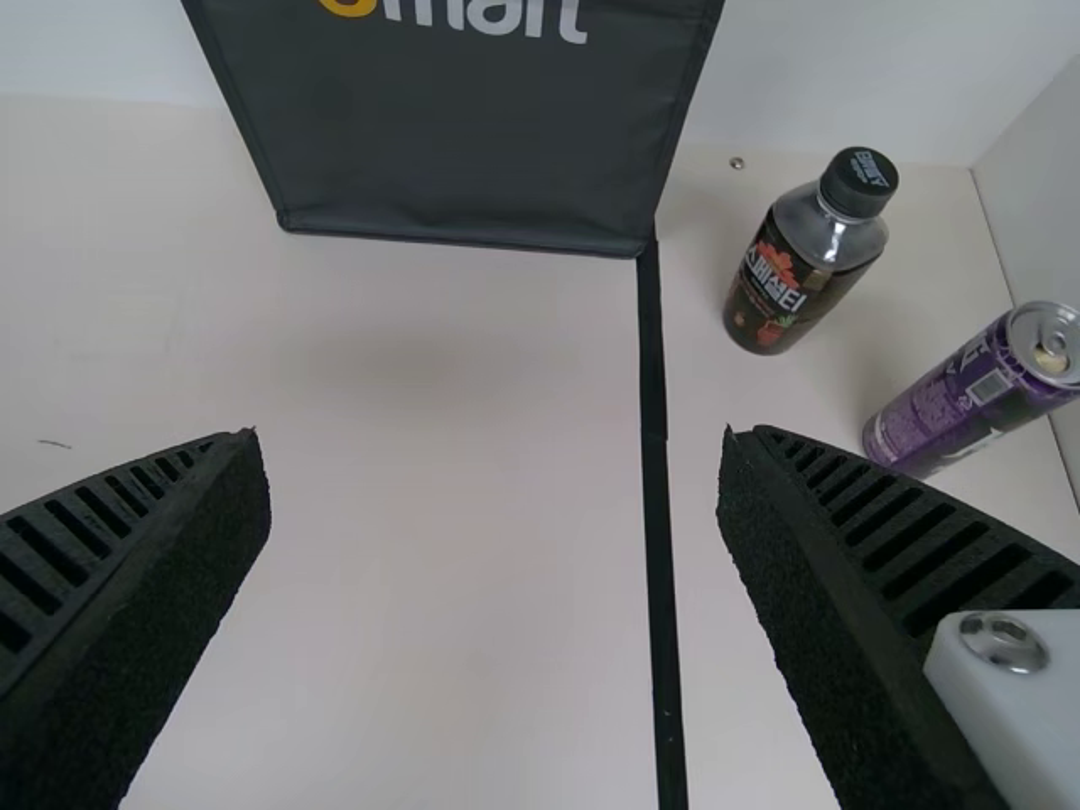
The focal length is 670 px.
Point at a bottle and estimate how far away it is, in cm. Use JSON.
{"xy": [822, 235], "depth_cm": 40.2}
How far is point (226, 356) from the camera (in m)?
0.478
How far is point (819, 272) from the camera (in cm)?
41.3
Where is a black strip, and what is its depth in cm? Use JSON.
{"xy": [650, 329], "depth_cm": 51.5}
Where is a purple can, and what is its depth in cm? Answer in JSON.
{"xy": [1015, 372], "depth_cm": 35.0}
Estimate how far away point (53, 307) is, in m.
0.484
